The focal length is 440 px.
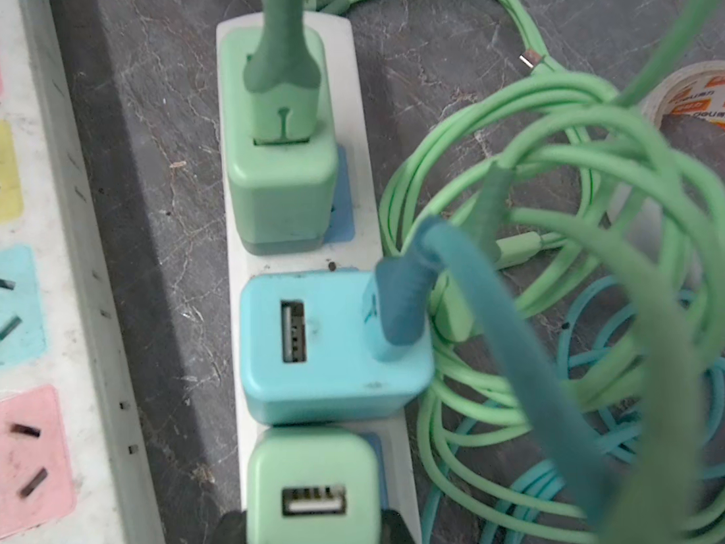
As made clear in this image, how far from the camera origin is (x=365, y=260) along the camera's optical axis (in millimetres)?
142

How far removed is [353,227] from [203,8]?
0.422 feet

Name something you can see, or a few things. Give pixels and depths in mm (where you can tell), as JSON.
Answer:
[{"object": "mint green plug", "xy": [280, 194], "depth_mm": 105}, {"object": "teal plug", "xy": [332, 345]}]

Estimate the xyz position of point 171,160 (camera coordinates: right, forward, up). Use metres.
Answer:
(-0.077, 0.173, 0.042)

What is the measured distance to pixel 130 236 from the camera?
6.31 inches

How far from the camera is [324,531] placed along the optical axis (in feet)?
0.256

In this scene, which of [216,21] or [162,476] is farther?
[216,21]

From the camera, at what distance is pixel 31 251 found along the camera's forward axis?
12.6 cm

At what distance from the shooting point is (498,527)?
15.6 centimetres

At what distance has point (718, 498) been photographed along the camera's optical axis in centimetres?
17.5

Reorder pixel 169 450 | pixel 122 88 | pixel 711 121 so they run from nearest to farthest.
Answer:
pixel 169 450
pixel 122 88
pixel 711 121

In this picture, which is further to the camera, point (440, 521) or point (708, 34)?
point (708, 34)

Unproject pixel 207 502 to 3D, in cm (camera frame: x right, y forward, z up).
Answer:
(-5.2, 14.0, -7.2)

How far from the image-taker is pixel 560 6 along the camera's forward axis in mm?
233

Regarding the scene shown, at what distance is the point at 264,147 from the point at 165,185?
0.088m

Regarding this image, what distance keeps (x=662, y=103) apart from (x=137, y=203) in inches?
8.50

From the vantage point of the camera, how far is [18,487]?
10.8 cm

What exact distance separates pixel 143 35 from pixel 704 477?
0.275 meters
